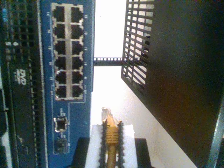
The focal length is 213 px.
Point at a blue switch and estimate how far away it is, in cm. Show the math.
Location: (80, 115)
Edges: (45, 84), (92, 84)
Apparent size = 92 - 45 = 47 px
Physical size ≈ 4.4 cm
Depth = focal length × physical size / apparent size = 213 × 4.4 / 47 = 19.9 cm
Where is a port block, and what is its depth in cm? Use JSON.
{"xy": [68, 52], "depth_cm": 19.1}
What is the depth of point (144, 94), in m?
0.49
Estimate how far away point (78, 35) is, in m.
0.19
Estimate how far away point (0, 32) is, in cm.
16.2
